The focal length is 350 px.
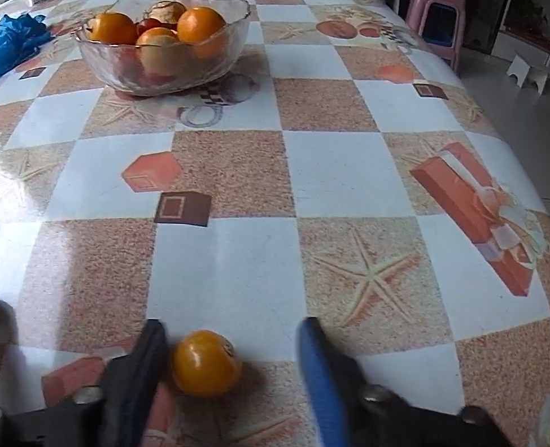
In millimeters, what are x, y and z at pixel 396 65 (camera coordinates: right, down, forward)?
(106, -133, 260)

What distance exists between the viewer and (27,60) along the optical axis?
0.267 m

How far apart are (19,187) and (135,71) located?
9.8 centimetres

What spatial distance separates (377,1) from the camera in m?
0.389

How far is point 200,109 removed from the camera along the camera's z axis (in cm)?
20.9

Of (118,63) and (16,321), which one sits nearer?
(16,321)

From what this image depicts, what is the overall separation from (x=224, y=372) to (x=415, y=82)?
25.0 centimetres

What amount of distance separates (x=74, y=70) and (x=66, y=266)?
20.7 centimetres

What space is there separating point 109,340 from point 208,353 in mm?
45

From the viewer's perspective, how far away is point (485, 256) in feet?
0.493

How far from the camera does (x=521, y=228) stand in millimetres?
162

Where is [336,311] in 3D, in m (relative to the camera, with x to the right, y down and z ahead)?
(0.025, 0.034, 0.132)

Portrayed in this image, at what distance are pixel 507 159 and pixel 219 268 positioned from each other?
203 mm

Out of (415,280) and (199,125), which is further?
(199,125)

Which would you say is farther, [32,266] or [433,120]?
[433,120]

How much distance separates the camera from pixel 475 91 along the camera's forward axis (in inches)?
56.99

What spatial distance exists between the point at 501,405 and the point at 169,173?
19.1cm

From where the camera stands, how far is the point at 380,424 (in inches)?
2.58

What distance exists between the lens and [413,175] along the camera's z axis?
181 millimetres

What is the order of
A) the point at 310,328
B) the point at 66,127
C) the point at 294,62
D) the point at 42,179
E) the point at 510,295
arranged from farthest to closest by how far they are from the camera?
the point at 294,62
the point at 66,127
the point at 42,179
the point at 510,295
the point at 310,328

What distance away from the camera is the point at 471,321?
0.130 metres

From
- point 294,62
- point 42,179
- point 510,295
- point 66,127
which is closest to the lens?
point 510,295

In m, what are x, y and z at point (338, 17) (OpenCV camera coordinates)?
(0.077, -0.227, 0.332)
